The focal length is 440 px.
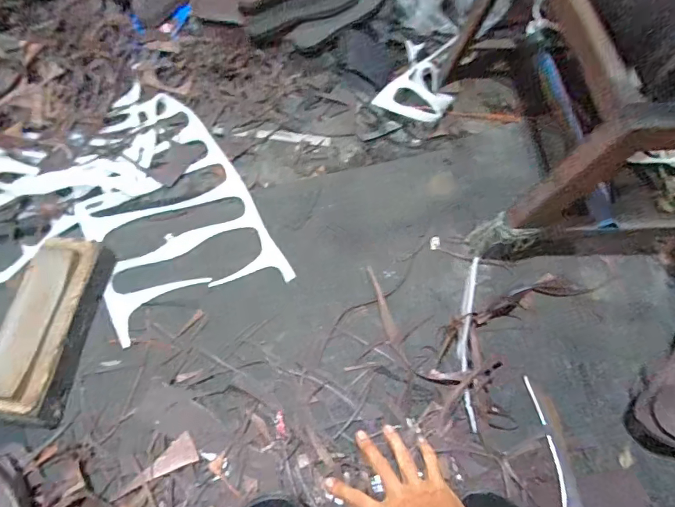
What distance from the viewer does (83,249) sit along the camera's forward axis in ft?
2.012

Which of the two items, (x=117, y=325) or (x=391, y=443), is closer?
(x=391, y=443)

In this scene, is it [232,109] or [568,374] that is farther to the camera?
[232,109]

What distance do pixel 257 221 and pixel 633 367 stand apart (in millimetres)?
579

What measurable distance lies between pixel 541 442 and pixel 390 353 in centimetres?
21.6

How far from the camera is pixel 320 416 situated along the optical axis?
1.840 ft

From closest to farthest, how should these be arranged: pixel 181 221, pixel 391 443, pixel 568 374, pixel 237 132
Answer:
pixel 391 443, pixel 568 374, pixel 181 221, pixel 237 132

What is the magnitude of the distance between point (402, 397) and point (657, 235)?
18.37 inches

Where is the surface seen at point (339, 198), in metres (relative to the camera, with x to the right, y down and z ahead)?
(0.003, -0.092, 0.729)

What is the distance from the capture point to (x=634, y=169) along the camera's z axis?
78.6 cm

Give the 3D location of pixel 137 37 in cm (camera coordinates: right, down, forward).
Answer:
(-40.5, -43.8, 88.7)

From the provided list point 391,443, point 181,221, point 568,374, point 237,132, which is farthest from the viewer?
point 237,132

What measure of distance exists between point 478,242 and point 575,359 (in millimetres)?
210

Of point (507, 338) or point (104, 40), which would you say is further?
point (104, 40)

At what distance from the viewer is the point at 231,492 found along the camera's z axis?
518 mm

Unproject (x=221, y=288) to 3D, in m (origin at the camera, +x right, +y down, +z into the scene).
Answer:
(-0.170, 0.052, 0.643)

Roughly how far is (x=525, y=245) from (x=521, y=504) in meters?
0.328

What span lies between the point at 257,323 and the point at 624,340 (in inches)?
20.42

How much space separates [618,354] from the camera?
23.86 inches

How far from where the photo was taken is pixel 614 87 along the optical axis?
47.5cm

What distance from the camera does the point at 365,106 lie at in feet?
2.774

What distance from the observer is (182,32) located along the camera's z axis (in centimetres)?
91.8

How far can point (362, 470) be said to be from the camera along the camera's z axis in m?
0.524
